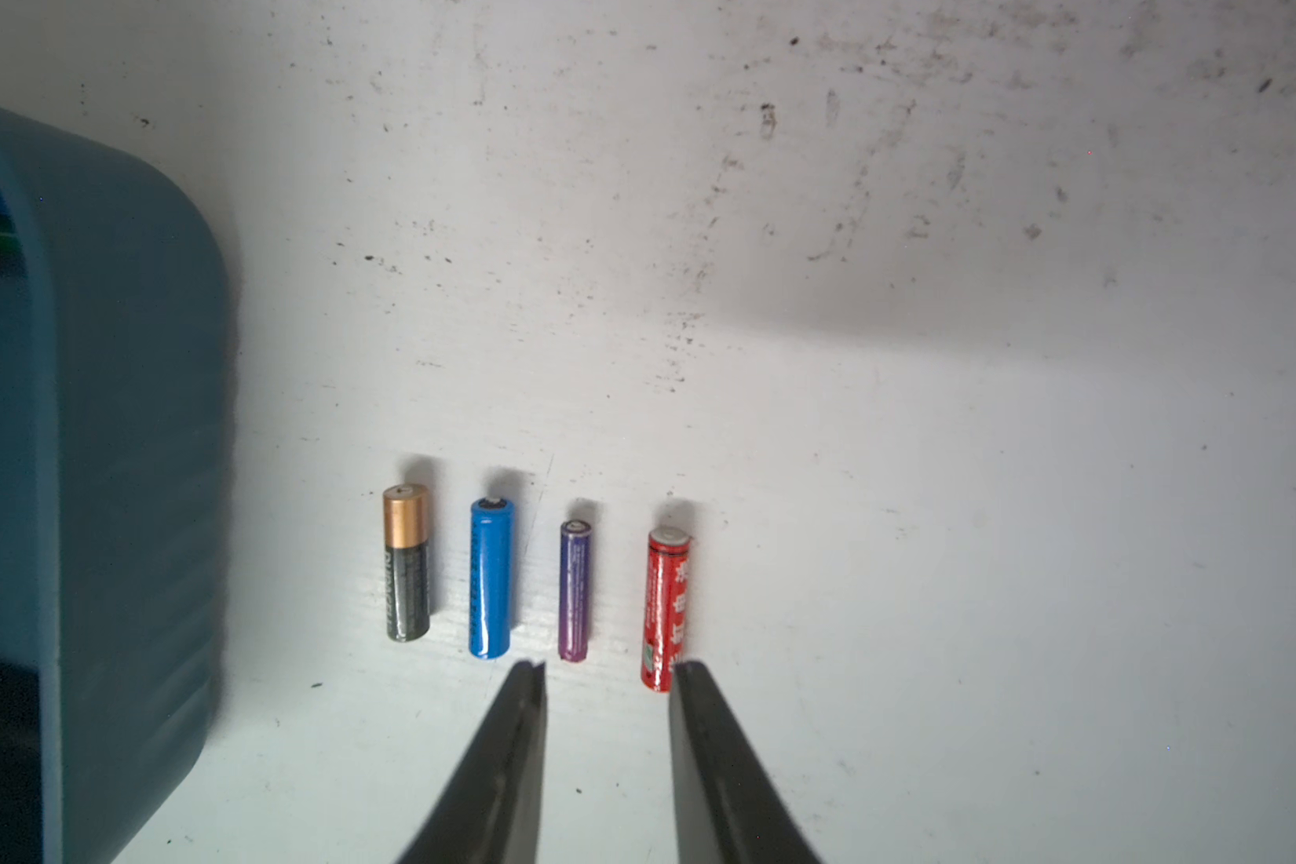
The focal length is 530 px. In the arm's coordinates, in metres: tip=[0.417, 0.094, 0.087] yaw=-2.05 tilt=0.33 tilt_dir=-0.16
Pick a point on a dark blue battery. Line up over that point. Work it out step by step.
Dark blue battery: pixel (491, 561)
Where the gripper would land: (622, 518)
Error right in the picture ≈ -0.040 m
Error up in the picture ≈ -0.012 m
Picture right, in the arm's axes = (cos(yaw), sin(yaw)) = (cos(-2.05), sin(-2.05)) = (-0.461, -0.887)
Picture up, in the arm's axes = (-sin(yaw), cos(yaw)) = (0.887, -0.461)
Move = error right * picture right + error up * picture up = -0.040 * (-0.461, -0.887) + (-0.012) * (0.887, -0.461) = (0.008, 0.041) m
Goal = tip + move = (0.417, 0.094) + (0.008, 0.041) = (0.425, 0.135) m
Length of the move = sqrt(0.008^2 + 0.041^2) = 0.042 m
Lined up before moving (within 0.02 m)? 0.042 >= 0.02, so no
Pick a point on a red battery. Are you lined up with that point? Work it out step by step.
Red battery: pixel (669, 545)
Where the gripper would land: (622, 518)
Error right in the picture ≈ 0.015 m
Error up in the picture ≈ -0.003 m
Picture right, in the arm's axes = (cos(yaw), sin(yaw)) = (cos(-2.05), sin(-2.05)) = (-0.461, -0.887)
Picture up, in the arm's axes = (-sin(yaw), cos(yaw)) = (0.887, -0.461)
Move = error right * picture right + error up * picture up = 0.015 * (-0.461, -0.887) + (-0.003) * (0.887, -0.461) = (-0.010, -0.012) m
Goal = tip + move = (0.417, 0.094) + (-0.010, -0.012) = (0.407, 0.082) m
Length of the move = sqrt((-0.010)^2 + (-0.012)^2) = 0.016 m
Lined up (within 0.02 m)? 0.016 < 0.02, so yes
